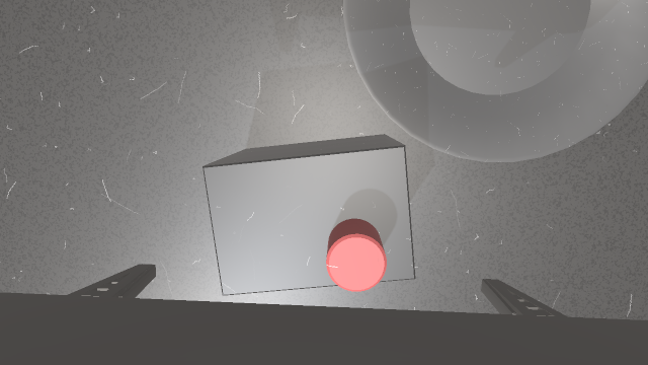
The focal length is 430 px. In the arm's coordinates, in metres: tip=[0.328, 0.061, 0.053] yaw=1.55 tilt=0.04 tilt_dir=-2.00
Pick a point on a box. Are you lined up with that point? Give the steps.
Box: at (303, 209)
Spot straight below the gripper: (325, 224)
Gap right in the picture ~ -0.011 m
Gap up in the picture ~ 0.008 m
Picture right, in the arm's axes = (cos(yaw), sin(yaw)) = (cos(1.55), sin(1.55)) = (0.021, 1.000)
Picture up, in the arm's axes = (-sin(yaw), cos(yaw)) = (-1.000, 0.021)
Move = gap right * picture right + gap up * picture up = -0.011 * (0.021, 1.000) + 0.008 * (-1.000, 0.021) = (-0.008, -0.011) m
Target = tip + move = (0.328, 0.061) + (-0.008, -0.011) = (0.320, 0.050) m
Distance to move = sqrt((-0.008)**2 + (-0.011)**2) = 0.014 m
Lined up (within 0.02 m)? 0.014 < 0.02, so yes
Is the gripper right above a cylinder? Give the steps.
Cylinder: at (355, 256)
Spot straight below the gripper: (325, 224)
Gap right in the picture ~ 0.014 m
Gap up in the picture ~ -0.005 m
Picture right, in the arm's axes = (cos(yaw), sin(yaw)) = (cos(1.55), sin(1.55)) = (0.021, 1.000)
Picture up, in the arm's axes = (-sin(yaw), cos(yaw)) = (-1.000, 0.021)
Move = gap right * picture right + gap up * picture up = 0.014 * (0.021, 1.000) + (-0.005) * (-1.000, 0.021) = (0.005, 0.014) m
Target = tip + move = (0.328, 0.061) + (0.005, 0.014) = (0.333, 0.075) m
Distance to move = sqrt(0.005**2 + 0.014**2) = 0.015 m
Lined up (within 0.02 m)? 0.015 < 0.02, so yes
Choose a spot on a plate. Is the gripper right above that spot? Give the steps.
Plate: at (499, 70)
Spot straight below the gripper: (325, 224)
Gap right in the picture ~ 0.106 m
Gap up in the picture ~ 0.084 m
Picture right, in the arm's axes = (cos(yaw), sin(yaw)) = (cos(1.55), sin(1.55)) = (0.021, 1.000)
Picture up, in the arm's axes = (-sin(yaw), cos(yaw)) = (-1.000, 0.021)
Move = gap right * picture right + gap up * picture up = 0.106 * (0.021, 1.000) + 0.084 * (-1.000, 0.021) = (-0.082, 0.108) m
Target = tip + move = (0.328, 0.061) + (-0.082, 0.108) = (0.246, 0.169) m
Distance to move = sqrt((-0.082)**2 + 0.108**2) = 0.136 m
Lined up (within 0.02 m)? 0.136 >= 0.02, so no
